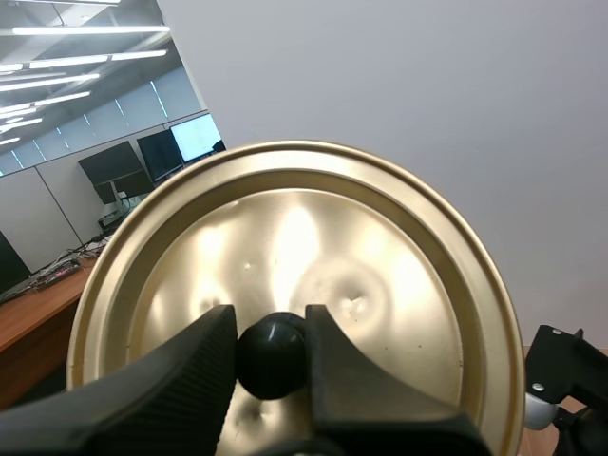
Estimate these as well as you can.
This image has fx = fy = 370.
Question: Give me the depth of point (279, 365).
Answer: 11.5 cm

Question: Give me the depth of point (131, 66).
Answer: 425.8 cm

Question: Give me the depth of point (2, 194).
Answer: 302.5 cm

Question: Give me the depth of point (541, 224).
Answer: 52.8 cm

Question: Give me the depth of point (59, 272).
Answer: 209.5 cm

